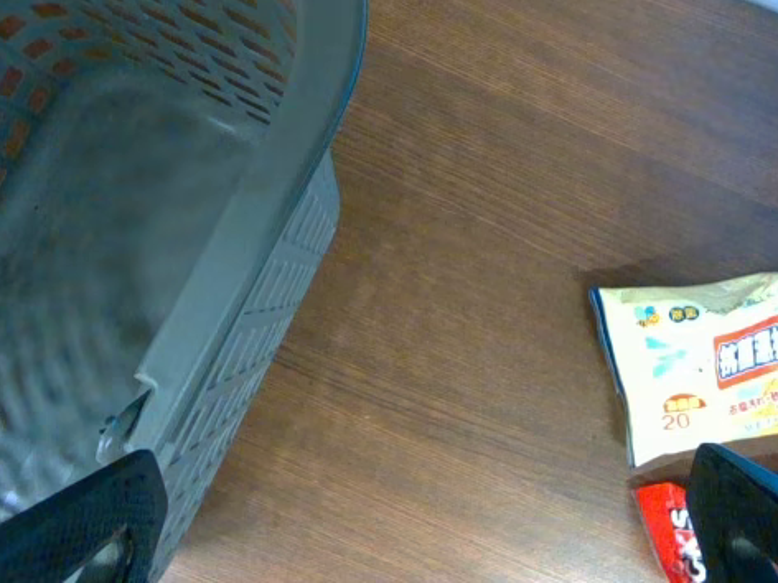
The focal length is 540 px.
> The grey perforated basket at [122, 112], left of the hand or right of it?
Left.
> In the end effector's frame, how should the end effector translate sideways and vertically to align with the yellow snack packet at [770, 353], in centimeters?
Right by 24.6 cm; down by 13.9 cm.
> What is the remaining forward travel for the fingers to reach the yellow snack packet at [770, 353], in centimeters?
25.5 cm.
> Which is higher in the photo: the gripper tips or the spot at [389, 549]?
The gripper tips.
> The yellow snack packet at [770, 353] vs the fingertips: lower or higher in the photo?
Higher.
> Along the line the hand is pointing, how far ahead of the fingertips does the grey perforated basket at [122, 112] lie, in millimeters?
349 mm.
